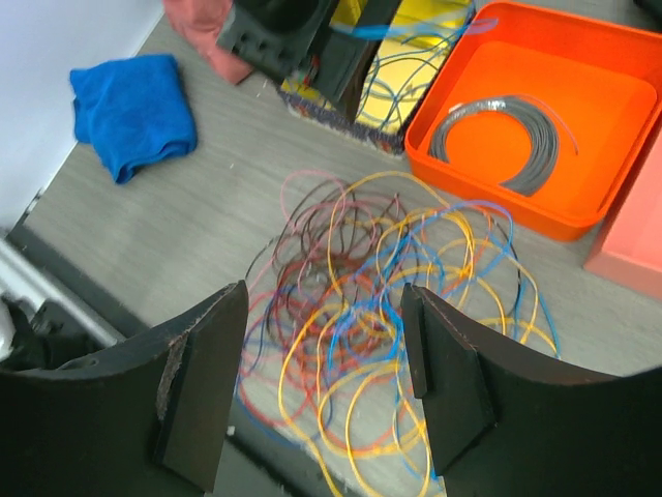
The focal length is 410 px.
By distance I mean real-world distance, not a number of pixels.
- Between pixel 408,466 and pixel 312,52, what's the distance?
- About 35.8 centimeters, straight-line.
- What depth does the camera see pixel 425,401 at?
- About 12.6 centimeters from the camera.
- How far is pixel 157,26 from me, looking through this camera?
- That's 61.7 centimeters.
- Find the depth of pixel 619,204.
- Maybe 32.9 centimeters.
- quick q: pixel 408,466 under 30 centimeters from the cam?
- No.
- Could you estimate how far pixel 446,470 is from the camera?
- That's 10.2 centimeters.
